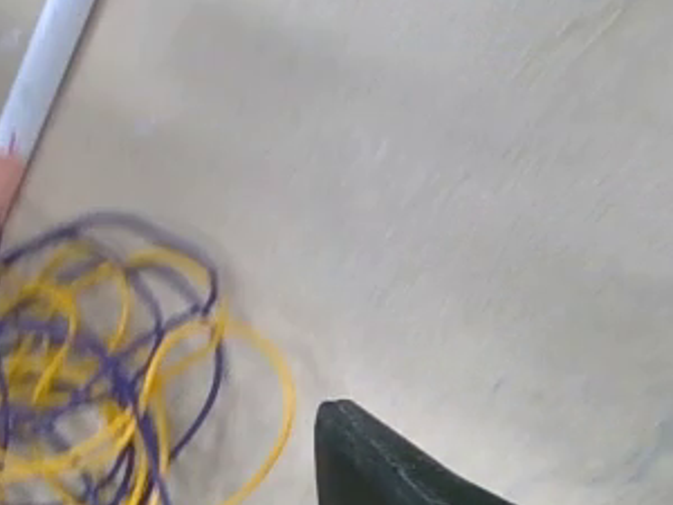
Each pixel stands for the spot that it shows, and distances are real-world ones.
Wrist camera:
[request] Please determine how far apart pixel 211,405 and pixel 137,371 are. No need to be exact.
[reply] about 2 centimetres
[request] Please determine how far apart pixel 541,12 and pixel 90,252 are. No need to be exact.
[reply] about 13 centimetres
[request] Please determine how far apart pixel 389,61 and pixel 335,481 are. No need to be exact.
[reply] about 14 centimetres
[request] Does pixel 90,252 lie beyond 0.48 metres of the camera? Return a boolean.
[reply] false
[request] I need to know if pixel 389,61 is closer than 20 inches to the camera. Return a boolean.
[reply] true
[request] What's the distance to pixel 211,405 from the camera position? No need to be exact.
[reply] about 26 centimetres
